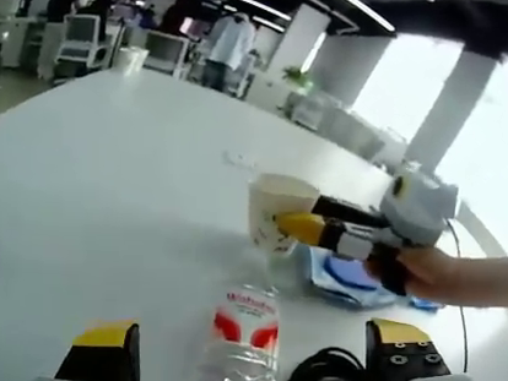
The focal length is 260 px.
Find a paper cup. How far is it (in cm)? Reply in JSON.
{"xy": [275, 194], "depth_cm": 24.6}
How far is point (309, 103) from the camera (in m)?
2.833
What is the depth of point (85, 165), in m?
0.294
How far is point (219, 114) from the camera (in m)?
0.689
